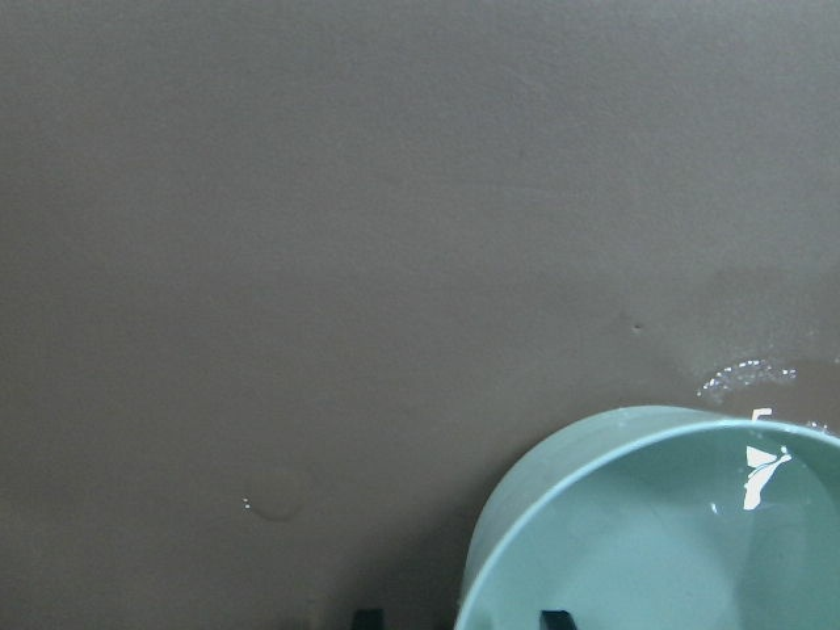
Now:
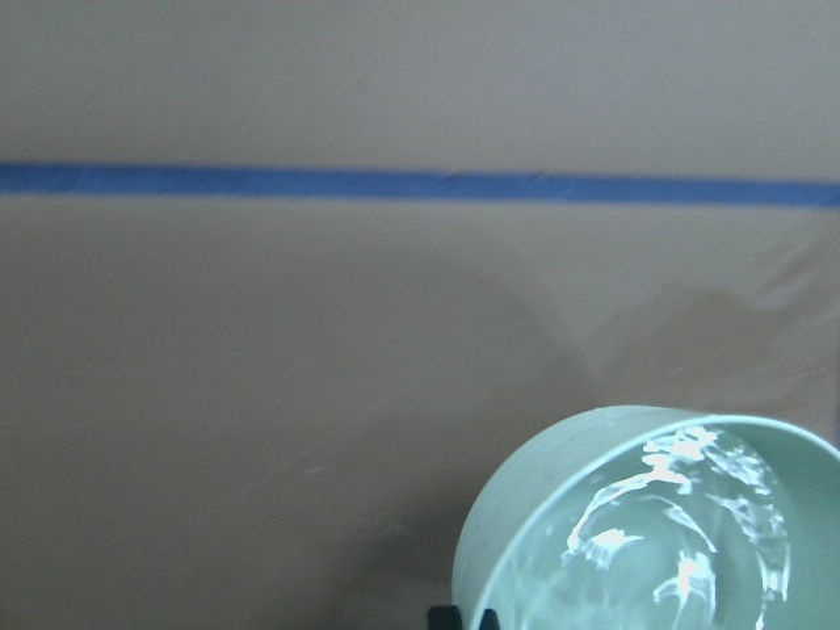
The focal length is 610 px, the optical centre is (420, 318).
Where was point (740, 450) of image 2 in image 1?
out of view
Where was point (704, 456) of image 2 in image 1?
out of view
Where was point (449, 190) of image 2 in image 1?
out of view
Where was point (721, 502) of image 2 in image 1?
out of view
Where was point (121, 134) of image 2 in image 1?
out of view
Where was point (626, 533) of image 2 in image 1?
out of view
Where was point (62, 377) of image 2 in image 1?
[396, 201]
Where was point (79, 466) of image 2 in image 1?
[409, 315]
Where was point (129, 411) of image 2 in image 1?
[472, 248]
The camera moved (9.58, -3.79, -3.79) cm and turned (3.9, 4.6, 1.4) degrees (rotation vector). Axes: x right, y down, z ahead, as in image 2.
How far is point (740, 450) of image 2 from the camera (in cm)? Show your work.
Match in image 1: out of view, so can't triangulate
Depth by eye ≈ 18.4 cm
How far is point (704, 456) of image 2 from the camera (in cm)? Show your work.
Match in image 1: out of view, so can't triangulate
Depth by eye ≈ 18.7 cm
